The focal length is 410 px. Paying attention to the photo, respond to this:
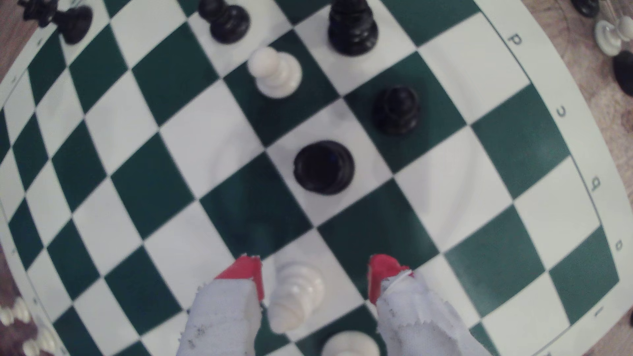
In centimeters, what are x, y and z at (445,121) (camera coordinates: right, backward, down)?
(4.4, -15.0, -2.5)

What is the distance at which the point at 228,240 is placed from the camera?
0.16 metres

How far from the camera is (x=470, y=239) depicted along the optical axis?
15.1 centimetres

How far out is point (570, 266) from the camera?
146 mm

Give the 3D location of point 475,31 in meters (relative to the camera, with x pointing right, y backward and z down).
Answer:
(0.059, -0.148, -0.064)

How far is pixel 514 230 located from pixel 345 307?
0.246 feet

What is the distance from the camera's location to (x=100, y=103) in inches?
6.52

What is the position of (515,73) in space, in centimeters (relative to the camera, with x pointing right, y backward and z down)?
(7.5, -14.7, -4.7)

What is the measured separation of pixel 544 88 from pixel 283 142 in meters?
0.11

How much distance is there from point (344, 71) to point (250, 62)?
0.131ft

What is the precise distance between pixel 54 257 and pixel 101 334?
2.00 inches

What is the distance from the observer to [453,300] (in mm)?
152

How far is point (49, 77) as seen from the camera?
0.556 ft

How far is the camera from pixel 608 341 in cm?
14.4

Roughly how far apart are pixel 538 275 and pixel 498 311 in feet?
0.07

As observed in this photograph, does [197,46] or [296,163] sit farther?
[197,46]

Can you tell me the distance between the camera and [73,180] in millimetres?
169

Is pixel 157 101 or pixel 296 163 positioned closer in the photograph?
pixel 296 163

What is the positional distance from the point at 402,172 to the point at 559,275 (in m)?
0.09

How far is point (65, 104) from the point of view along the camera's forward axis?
16.8 centimetres

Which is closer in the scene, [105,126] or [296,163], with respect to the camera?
[296,163]
